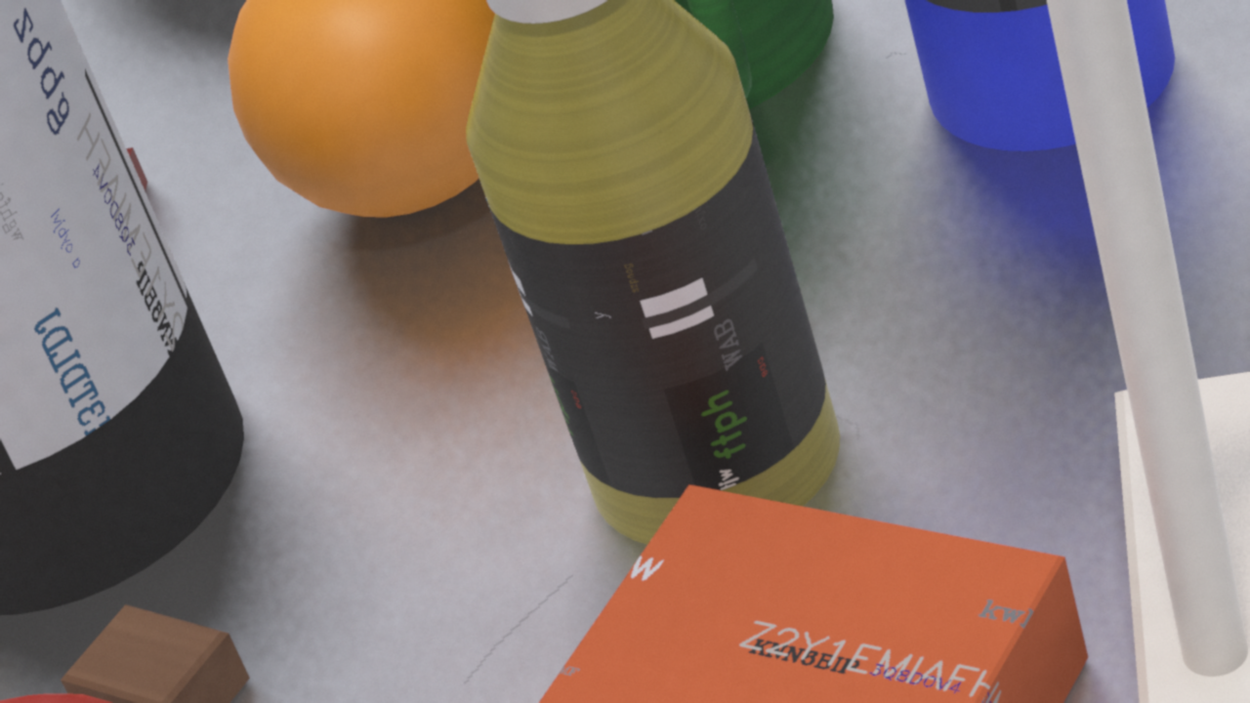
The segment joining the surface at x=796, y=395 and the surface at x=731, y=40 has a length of 0.109 meters.
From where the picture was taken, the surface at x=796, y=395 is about 0.659 meters away.
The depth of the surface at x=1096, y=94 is 0.506 meters.
